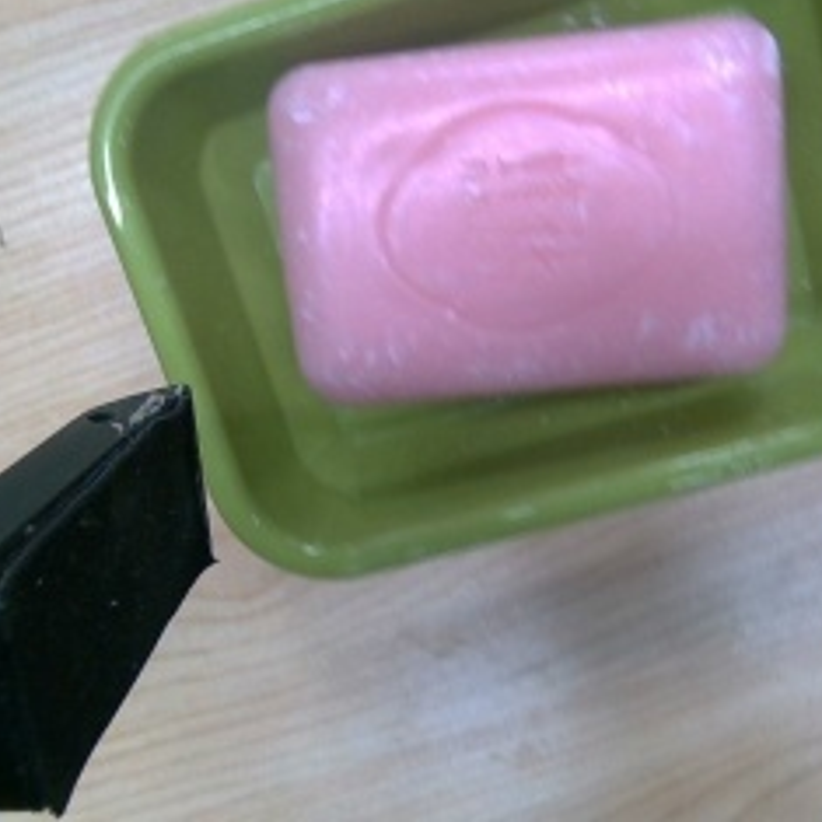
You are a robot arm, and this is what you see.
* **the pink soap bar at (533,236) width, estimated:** 0.049 m.
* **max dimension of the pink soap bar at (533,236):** 0.074 m.
